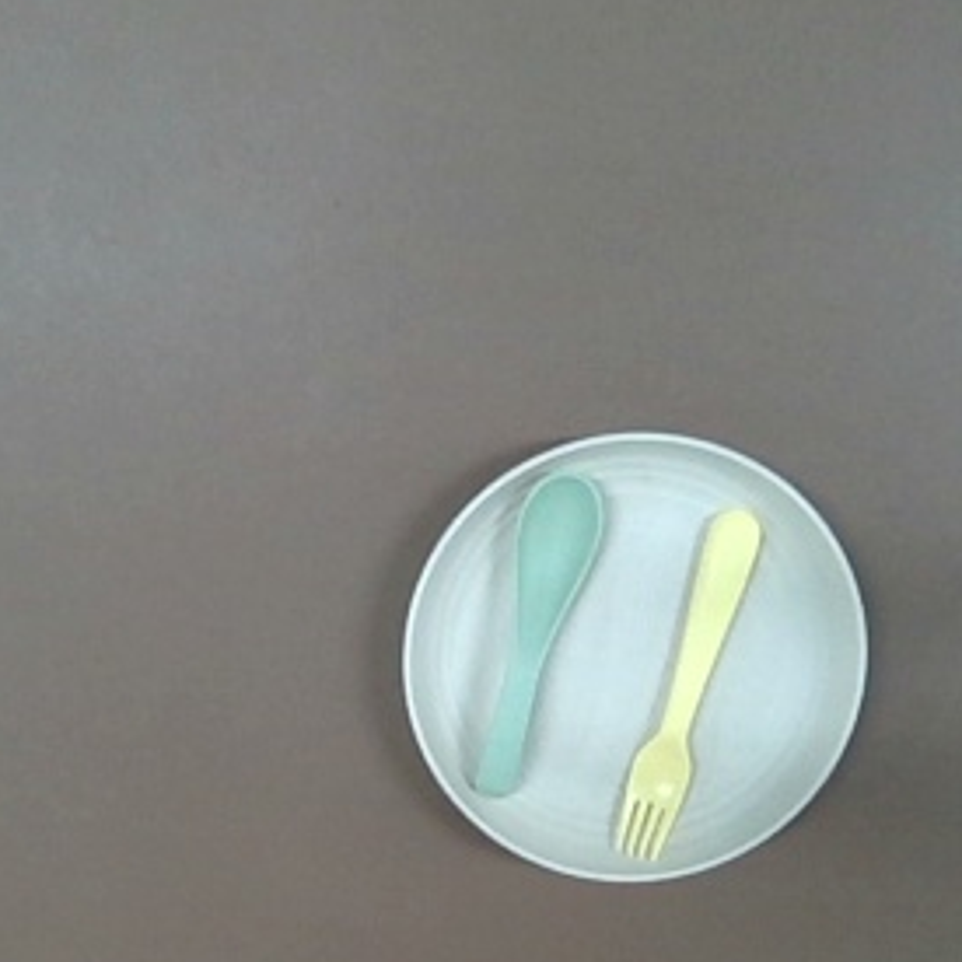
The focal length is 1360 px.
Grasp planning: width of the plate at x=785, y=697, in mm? Approximately 203mm.
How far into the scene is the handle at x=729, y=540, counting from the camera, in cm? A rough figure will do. 59cm, roughly.
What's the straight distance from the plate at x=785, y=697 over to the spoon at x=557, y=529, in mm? My estimate is 129mm.
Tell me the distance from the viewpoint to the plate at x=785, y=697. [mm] I'd estimate 605mm.
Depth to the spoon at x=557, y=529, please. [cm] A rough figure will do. It's 59cm away.
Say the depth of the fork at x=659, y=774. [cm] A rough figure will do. It's about 61cm away.
